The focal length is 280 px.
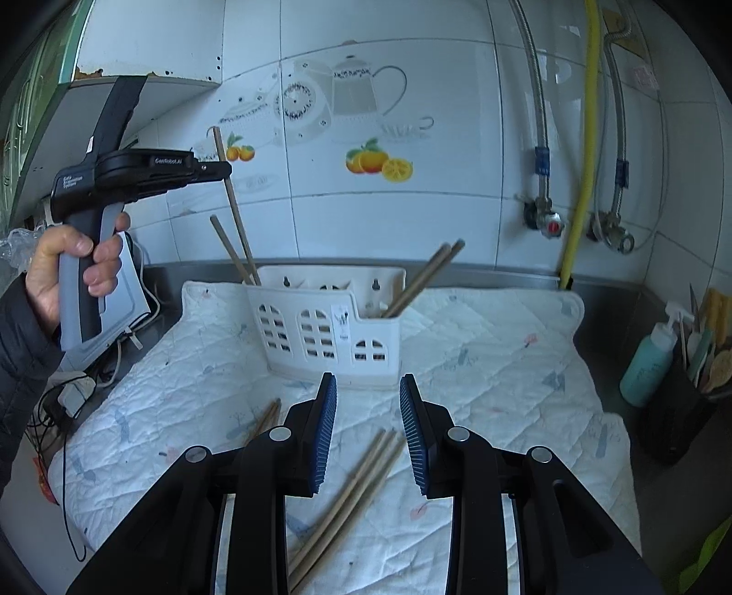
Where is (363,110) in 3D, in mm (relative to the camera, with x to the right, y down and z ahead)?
(-2, -290, 333)

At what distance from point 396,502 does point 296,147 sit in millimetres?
487

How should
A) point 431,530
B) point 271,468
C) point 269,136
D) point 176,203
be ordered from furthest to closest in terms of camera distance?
1. point 176,203
2. point 269,136
3. point 431,530
4. point 271,468

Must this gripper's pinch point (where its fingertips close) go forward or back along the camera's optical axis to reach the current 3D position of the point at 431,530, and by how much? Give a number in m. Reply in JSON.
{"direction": "forward", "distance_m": 0.061}

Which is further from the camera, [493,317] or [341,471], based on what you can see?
[493,317]

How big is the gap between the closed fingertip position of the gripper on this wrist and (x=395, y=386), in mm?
240

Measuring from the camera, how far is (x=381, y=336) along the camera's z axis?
318 millimetres

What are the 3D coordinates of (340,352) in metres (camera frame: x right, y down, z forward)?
(-0.030, 0.050, 0.336)

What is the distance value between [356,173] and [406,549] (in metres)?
0.47

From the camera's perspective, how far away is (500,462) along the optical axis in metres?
0.06

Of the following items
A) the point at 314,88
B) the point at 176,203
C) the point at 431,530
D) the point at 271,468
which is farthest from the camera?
the point at 176,203

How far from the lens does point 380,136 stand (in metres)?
0.35

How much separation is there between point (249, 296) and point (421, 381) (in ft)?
0.81

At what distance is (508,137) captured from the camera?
0.997 feet

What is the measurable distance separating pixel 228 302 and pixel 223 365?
0.16 metres

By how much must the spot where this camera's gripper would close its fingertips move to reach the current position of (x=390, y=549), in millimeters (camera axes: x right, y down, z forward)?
(20, 169, 49)

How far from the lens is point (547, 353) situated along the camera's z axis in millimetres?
378

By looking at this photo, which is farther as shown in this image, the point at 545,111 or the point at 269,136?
the point at 269,136

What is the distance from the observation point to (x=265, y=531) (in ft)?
0.14

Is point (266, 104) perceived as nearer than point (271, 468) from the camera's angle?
No

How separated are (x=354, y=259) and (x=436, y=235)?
139mm

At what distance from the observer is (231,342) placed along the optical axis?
457 millimetres

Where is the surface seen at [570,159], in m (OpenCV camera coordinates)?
(0.302, -0.223, 0.287)

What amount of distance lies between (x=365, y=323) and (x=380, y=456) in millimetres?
145

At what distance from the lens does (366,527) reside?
0.20 meters

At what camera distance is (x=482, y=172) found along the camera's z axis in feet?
1.12

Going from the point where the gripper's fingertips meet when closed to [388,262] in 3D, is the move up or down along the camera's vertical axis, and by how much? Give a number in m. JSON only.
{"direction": "up", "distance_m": 0.114}
